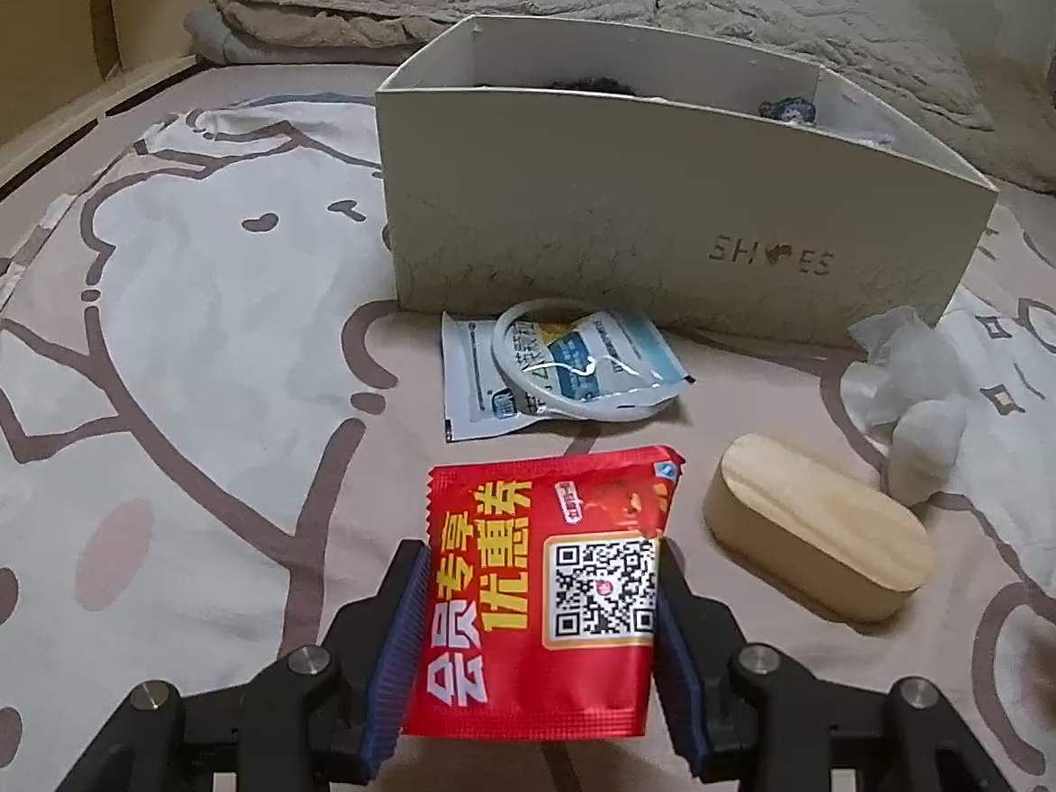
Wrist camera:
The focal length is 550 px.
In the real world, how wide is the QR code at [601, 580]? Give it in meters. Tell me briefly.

To grasp the QR code at [601, 580], the gripper must open about 0.020 m.

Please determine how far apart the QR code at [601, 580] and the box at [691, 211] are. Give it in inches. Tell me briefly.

From the QR code at [601, 580] to the box at [691, 211] it is 7.0 in.

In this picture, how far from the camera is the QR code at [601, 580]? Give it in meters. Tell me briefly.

The depth of the QR code at [601, 580] is 0.101 m.

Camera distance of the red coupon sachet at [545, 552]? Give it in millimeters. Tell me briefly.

The depth of the red coupon sachet at [545, 552] is 107 mm.

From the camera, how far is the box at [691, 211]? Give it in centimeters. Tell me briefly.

The estimated depth of the box at [691, 211] from the camera is 22.1 cm.

